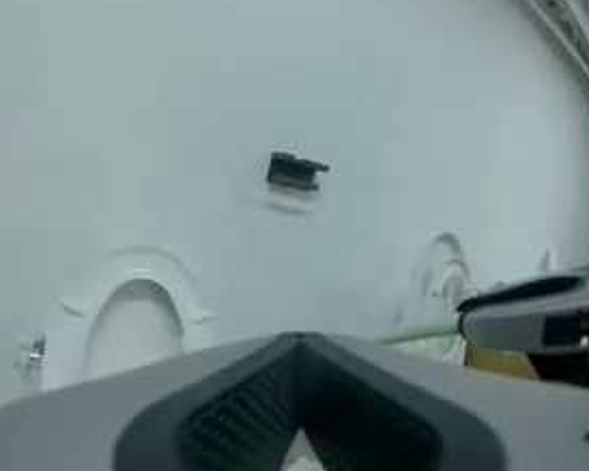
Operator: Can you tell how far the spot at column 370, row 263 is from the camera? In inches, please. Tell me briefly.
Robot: The distance between the lens and the spot at column 370, row 263 is 52.2 in.
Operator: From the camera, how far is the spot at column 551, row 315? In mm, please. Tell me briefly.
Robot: The spot at column 551, row 315 lies at roughly 166 mm from the camera.
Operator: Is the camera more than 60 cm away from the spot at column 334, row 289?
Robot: yes
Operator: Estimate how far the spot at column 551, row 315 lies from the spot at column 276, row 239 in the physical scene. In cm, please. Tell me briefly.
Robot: Straight-line distance, the spot at column 276, row 239 to the spot at column 551, row 315: 96.5 cm.
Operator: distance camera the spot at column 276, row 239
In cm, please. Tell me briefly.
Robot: The camera is separated from the spot at column 276, row 239 by 110.6 cm.
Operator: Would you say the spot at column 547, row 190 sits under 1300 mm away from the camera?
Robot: no
